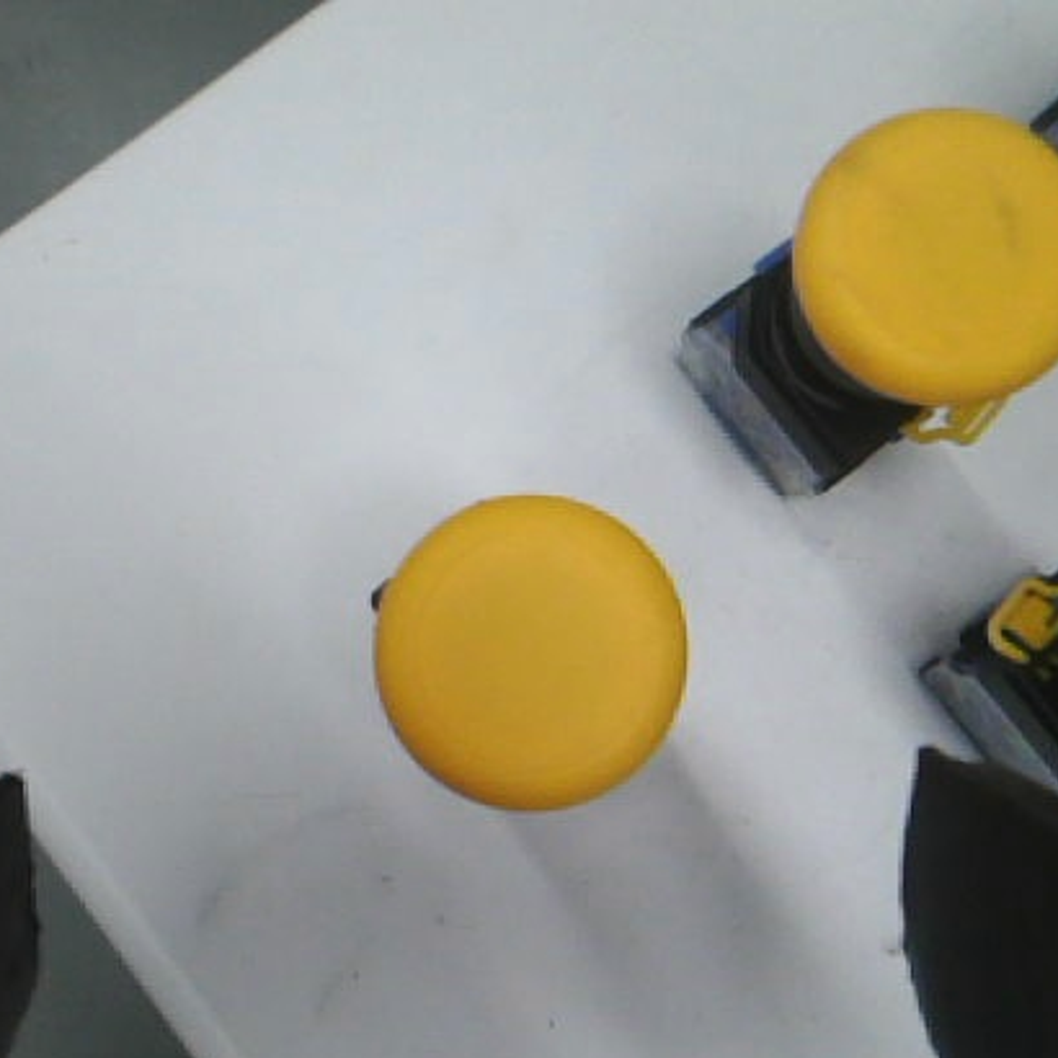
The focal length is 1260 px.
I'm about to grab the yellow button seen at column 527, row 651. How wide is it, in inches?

1.5 in

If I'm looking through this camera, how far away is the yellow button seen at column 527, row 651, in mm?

150 mm

